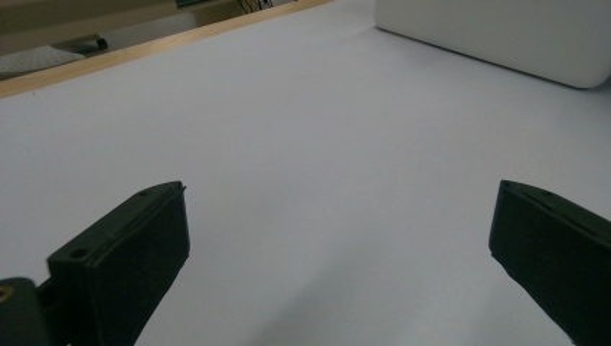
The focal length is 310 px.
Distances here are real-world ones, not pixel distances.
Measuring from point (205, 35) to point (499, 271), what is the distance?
1.440 feet

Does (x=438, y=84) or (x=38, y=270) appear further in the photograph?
(x=438, y=84)

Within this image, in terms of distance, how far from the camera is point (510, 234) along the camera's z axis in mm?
83

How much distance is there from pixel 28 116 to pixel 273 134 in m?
0.21

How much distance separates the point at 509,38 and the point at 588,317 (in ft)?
1.11

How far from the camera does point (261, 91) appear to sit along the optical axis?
0.30 m

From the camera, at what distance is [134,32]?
1799 millimetres

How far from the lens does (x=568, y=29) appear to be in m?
0.28

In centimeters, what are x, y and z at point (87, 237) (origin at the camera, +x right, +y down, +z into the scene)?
(-4.3, 1.3, 6.2)

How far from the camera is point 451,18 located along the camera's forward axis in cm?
34.6

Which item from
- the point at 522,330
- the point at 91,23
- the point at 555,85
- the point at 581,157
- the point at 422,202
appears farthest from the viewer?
the point at 91,23

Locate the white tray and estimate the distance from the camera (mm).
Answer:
(503, 36), 321 mm

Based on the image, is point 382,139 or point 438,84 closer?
point 382,139

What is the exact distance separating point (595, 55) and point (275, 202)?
1.035 feet

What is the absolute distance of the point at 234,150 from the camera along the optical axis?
0.23m

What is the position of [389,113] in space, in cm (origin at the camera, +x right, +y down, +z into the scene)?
(7.5, -5.2, 27.3)

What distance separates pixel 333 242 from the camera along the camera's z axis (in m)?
0.17

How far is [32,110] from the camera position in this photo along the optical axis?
0.27 metres
